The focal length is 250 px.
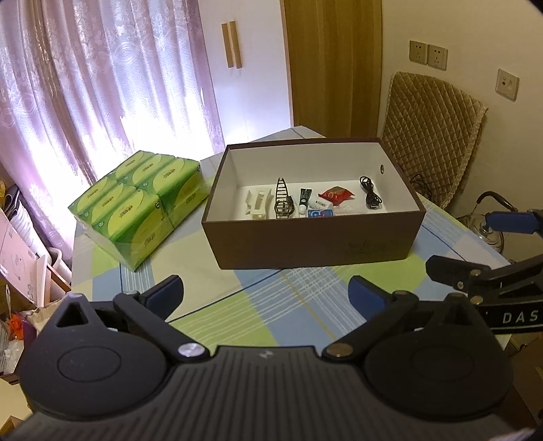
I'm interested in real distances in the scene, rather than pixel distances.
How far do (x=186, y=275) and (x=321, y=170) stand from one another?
37.3 cm

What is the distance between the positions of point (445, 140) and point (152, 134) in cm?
152.4

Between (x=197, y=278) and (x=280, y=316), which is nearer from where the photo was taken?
(x=280, y=316)

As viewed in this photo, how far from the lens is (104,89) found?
1053mm

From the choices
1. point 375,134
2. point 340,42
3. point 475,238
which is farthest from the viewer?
point 375,134

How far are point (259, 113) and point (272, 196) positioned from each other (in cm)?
60.9

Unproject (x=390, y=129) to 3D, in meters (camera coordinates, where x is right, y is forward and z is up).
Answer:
(0.531, 0.948, 0.371)

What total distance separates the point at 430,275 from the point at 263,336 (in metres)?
0.267

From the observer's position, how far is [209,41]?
1.090 m

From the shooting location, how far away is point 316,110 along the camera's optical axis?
851 mm

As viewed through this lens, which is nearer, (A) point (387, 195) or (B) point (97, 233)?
(B) point (97, 233)

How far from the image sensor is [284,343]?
331 mm

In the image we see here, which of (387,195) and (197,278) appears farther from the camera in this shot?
(387,195)

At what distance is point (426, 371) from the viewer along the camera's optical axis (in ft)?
0.146

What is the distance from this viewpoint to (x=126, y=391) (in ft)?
0.130

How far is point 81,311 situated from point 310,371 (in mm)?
82

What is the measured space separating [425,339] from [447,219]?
537 millimetres

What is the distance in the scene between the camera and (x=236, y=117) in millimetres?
1276

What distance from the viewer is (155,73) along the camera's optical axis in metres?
1.171

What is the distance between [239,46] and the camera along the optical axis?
89.1 cm

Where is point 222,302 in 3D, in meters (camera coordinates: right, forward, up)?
(-0.072, 0.393, -0.141)

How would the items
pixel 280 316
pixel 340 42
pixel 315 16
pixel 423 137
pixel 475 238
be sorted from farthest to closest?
pixel 423 137
pixel 340 42
pixel 315 16
pixel 475 238
pixel 280 316

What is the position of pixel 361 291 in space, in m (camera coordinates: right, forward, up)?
(0.048, 0.117, -0.038)
